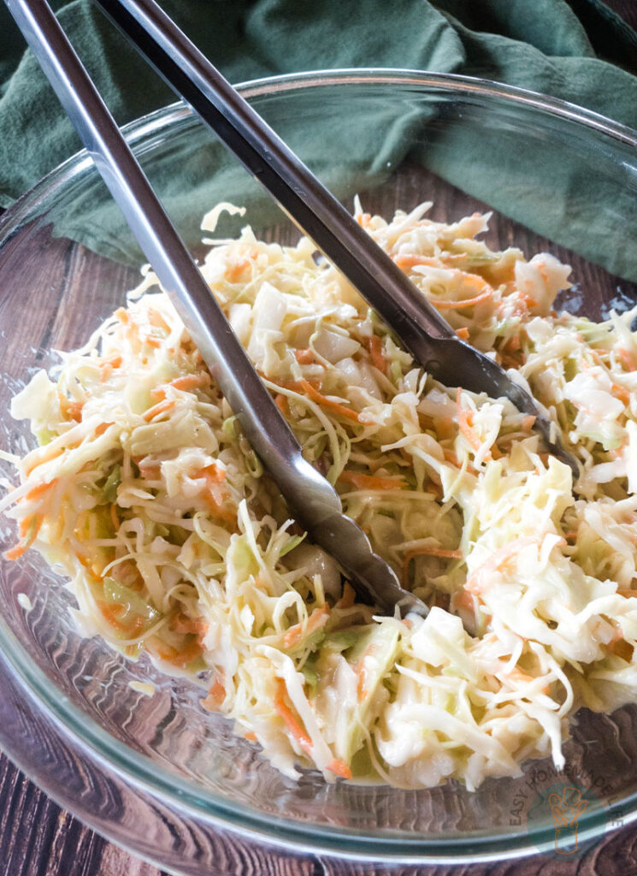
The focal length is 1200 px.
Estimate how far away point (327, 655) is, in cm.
43.3
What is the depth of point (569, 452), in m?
0.487
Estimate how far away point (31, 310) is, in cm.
51.5
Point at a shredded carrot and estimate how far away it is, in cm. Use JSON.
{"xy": [291, 718], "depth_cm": 41.4}
